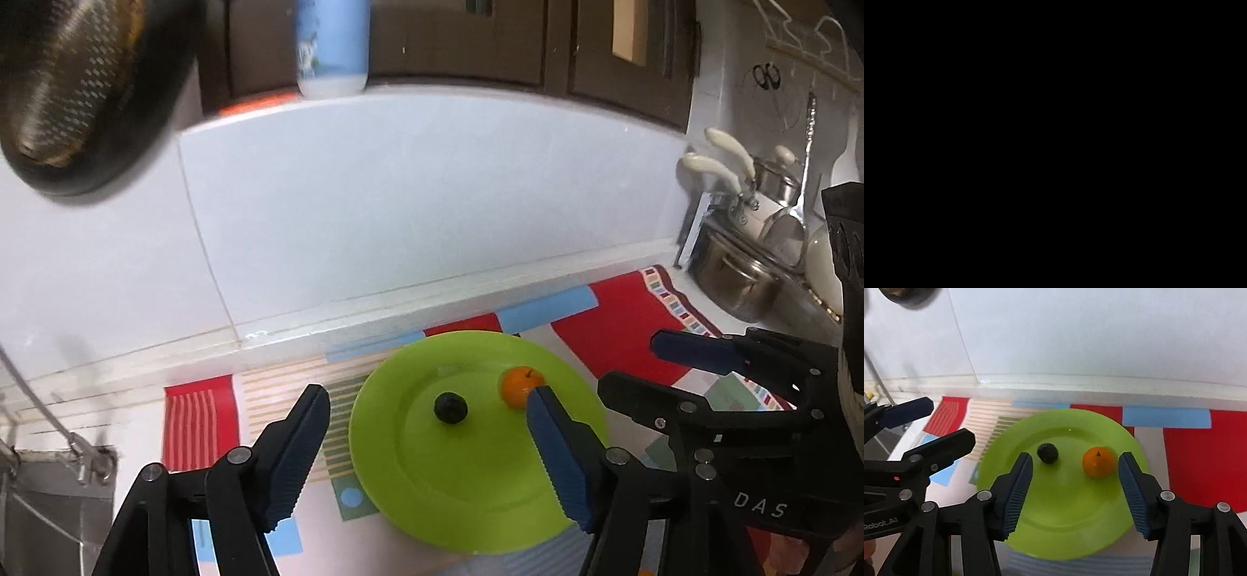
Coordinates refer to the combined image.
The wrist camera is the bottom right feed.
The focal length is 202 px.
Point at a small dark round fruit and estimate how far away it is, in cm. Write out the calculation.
Location: (1047, 452)
Endpoints: (1041, 444), (1054, 462)
Apparent size = sqrt((1054 - 1041)^2 + (462 - 444)^2) = 22 px
Physical size ≈ 3.0 cm
Depth = focal length * physical size / apparent size = 202 * 3.0 / 22 = 27.5 cm
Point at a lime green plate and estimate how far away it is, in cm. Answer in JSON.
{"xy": [1065, 517], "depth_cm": 20.8}
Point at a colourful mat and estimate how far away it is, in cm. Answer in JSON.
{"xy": [1213, 465], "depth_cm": 23.5}
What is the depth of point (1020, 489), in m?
0.093
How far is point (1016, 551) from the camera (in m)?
0.179
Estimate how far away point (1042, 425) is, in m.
0.305
